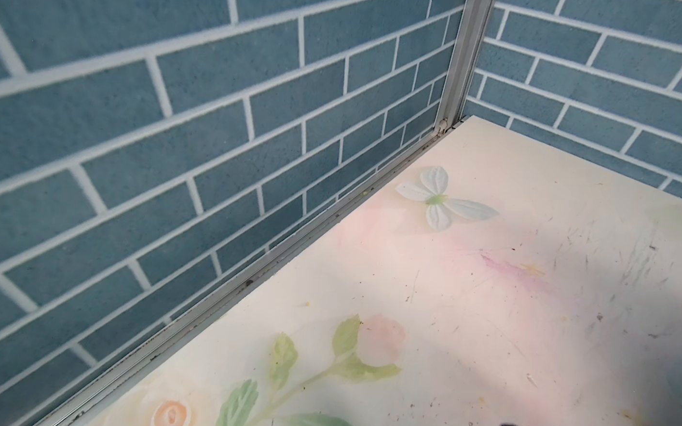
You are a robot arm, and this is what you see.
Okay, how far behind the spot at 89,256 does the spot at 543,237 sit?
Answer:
4.7 in
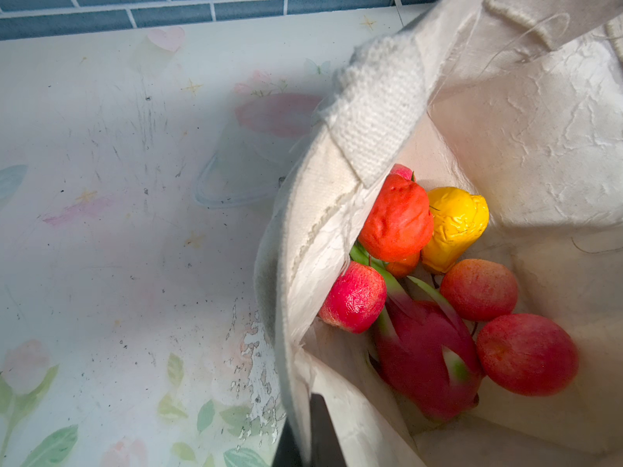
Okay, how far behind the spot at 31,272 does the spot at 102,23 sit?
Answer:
5.8 in
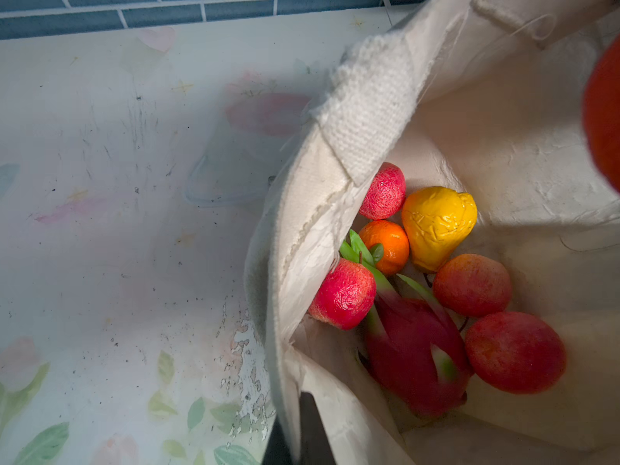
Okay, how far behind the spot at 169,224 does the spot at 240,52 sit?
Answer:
4.8 in
